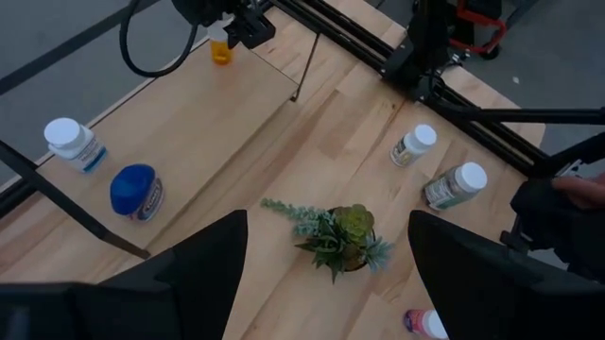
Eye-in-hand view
### Would the white-capped white bottle located at <74, 144> go between two walls 120 millimeters apart?
Options: Yes | No
Yes

### Need the white-capped white bottle located at <74, 144>'s length.
Options: 43 millimeters | 82 millimeters | 12 millimeters | 23 millimeters
82 millimeters

